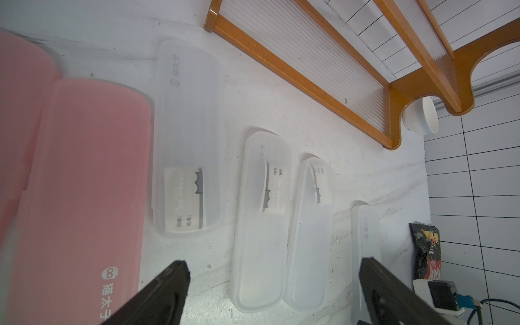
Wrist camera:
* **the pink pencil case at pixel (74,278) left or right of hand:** left
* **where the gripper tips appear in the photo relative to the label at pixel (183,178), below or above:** below
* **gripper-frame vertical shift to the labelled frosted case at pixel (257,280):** 14.7 cm down
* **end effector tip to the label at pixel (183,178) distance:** 15.3 cm
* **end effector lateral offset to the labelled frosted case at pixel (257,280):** 1.3 cm left
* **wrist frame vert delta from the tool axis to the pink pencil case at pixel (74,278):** 5.5 cm down
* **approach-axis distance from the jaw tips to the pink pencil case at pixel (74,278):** 2.9 cm
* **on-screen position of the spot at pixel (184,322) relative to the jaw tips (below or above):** below
